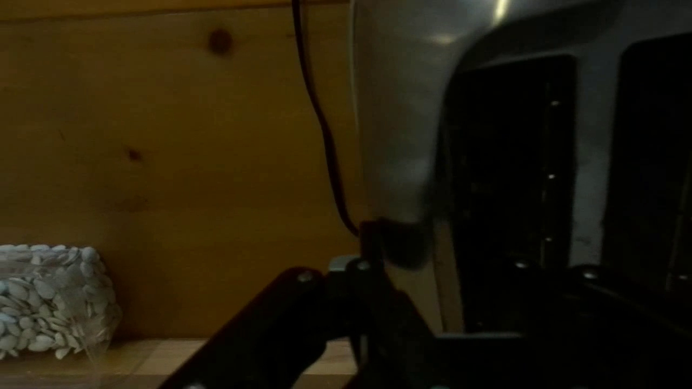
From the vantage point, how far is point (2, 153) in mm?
321

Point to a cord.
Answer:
(320,116)

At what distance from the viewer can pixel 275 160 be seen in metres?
0.311

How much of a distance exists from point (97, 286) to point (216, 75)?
0.232 m

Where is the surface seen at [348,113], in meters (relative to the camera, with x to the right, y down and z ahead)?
(0.000, -0.062, 0.291)

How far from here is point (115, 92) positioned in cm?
29.3

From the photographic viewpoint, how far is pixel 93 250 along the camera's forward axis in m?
0.359

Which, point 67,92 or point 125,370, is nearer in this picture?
point 67,92

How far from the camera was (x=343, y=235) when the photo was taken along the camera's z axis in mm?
340

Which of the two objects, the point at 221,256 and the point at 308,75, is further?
the point at 221,256

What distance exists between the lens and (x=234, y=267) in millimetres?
363

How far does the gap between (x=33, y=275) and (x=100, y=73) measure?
0.185 meters

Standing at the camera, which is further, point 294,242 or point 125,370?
point 125,370

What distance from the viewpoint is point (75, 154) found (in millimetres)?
318

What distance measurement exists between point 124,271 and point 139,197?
8.7cm

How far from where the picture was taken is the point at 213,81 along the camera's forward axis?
11.22 inches

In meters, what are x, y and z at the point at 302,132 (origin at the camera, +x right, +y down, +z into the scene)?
(-0.035, -0.049, 0.299)

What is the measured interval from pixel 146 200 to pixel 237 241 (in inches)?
3.24
